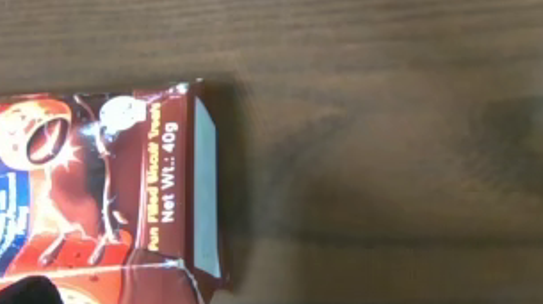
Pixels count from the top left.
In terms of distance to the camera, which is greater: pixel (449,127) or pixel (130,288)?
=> Pixel (449,127) is farther.
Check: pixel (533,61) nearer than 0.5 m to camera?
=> yes
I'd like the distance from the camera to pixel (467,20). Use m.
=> Its depth is about 0.224 m.
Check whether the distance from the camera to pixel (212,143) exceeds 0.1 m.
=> yes
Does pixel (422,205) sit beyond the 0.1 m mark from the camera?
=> yes
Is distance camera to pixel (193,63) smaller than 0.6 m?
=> yes
